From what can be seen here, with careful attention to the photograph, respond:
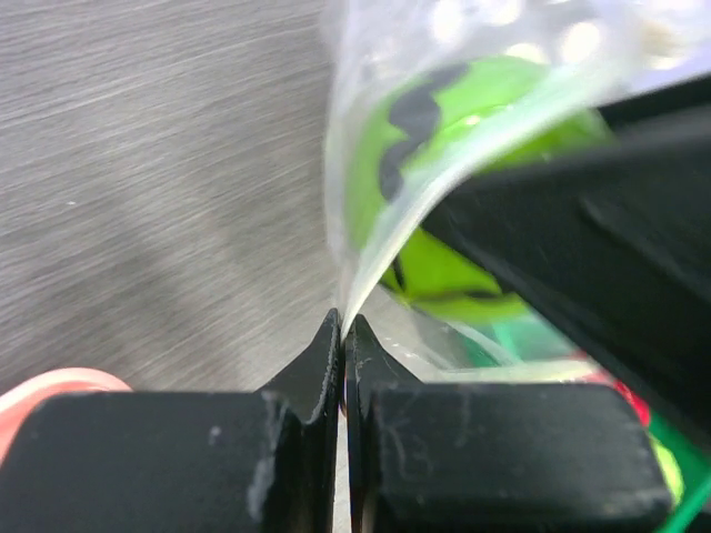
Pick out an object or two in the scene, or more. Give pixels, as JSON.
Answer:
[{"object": "zip-top bag", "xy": [361, 189]}]

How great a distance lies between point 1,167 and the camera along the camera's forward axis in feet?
0.80

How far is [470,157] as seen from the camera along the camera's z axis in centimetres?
10.0

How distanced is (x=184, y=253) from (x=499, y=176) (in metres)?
0.23

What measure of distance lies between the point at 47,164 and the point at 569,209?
0.927ft

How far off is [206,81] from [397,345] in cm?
23.4

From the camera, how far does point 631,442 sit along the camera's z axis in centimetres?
3.2

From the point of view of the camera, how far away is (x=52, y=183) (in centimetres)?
25.2

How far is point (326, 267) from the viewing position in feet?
1.04

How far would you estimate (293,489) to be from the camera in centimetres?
4.5

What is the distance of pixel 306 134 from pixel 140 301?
0.16 meters

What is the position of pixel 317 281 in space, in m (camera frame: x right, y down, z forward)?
(-0.028, 0.009, 0.313)

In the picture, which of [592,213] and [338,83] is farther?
[338,83]

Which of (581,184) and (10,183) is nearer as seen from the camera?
(581,184)

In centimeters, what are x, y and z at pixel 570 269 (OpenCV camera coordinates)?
(4.4, 0.0, 8.9)

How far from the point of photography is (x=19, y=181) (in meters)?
0.24

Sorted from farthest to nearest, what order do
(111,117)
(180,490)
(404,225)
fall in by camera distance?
(111,117) → (404,225) → (180,490)

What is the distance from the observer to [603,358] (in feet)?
0.29
